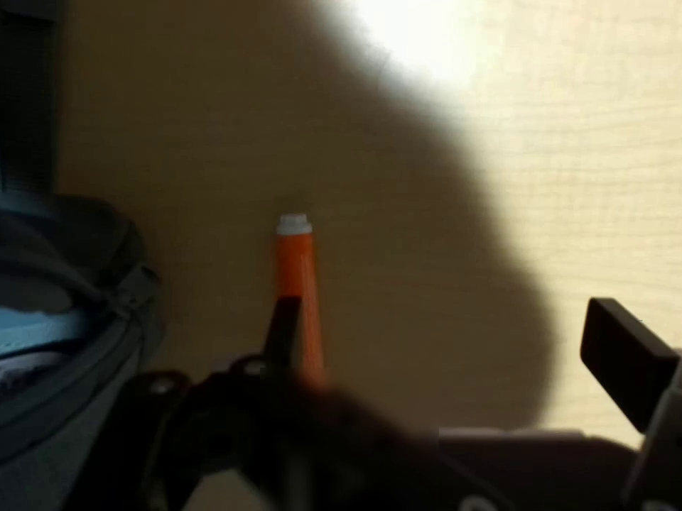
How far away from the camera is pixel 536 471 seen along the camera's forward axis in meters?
0.09

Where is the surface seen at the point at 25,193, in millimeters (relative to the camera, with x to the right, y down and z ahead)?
(-125, -25, 208)

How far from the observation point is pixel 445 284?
0.25 m

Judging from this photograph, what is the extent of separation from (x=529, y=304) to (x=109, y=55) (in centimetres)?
22.4

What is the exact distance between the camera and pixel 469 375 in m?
0.27

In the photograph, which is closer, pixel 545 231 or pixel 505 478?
pixel 505 478

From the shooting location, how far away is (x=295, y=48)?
0.23 m

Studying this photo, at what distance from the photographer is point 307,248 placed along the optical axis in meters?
0.23

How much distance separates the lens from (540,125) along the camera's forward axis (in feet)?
0.80

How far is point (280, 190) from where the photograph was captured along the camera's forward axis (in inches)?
9.28

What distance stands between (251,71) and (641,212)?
0.20 metres

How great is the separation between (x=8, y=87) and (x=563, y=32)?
23.6 centimetres

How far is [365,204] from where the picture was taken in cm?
24.1

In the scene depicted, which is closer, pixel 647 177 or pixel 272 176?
pixel 272 176

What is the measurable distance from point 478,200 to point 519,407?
0.368 ft

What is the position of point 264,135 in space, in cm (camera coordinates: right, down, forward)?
(-3.4, -5.3, 23.0)

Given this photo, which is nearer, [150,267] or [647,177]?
[150,267]

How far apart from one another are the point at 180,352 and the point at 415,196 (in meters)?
0.13

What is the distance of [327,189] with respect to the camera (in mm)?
238

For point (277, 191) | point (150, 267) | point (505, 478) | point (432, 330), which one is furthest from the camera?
point (432, 330)

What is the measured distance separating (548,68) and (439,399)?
0.17m

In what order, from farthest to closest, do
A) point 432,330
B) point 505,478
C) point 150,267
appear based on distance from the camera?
point 432,330
point 150,267
point 505,478

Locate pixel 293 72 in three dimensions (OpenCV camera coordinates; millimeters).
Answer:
(-20, -79, 227)
